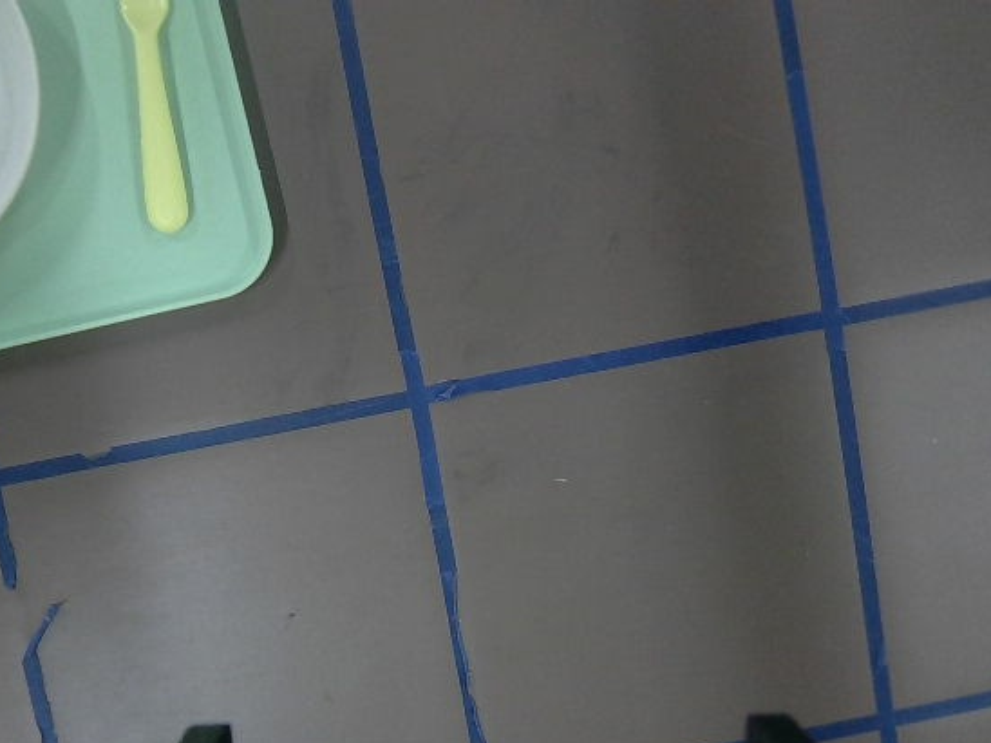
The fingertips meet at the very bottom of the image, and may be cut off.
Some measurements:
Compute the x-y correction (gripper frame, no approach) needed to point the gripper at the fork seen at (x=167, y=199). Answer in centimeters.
Move the gripper 15 centimeters left and 15 centimeters up.
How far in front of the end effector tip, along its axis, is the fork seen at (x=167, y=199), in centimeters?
31 centimeters.
